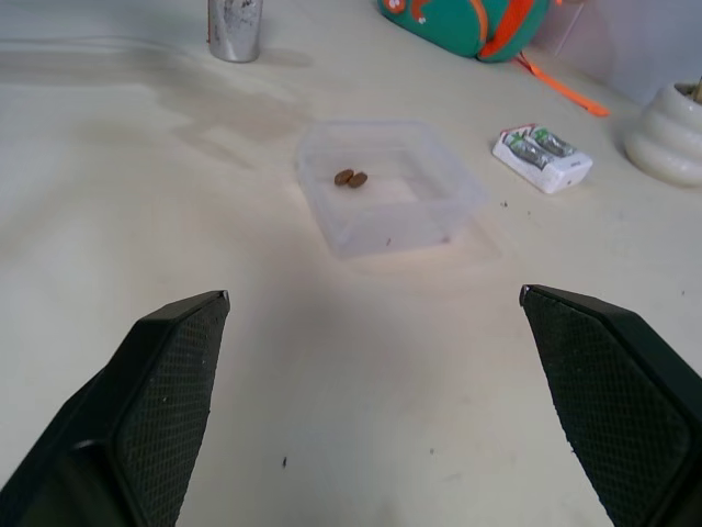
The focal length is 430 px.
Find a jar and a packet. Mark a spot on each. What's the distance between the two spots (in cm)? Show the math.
Jar: at (236, 29), depth ≈ 41.5 cm
Packet: at (542, 157), depth ≈ 38.1 cm
Offset in the image plane ≈ 31.1 cm
Depth offset = 41.5 − 38.1 = 3.4 cm
Distance = √(offset in the image plane² + depth offset²) = √(31.1² + 3.4²) = 31.3 cm
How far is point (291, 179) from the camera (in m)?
0.32
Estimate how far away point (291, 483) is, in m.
0.17
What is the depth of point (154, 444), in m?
0.06
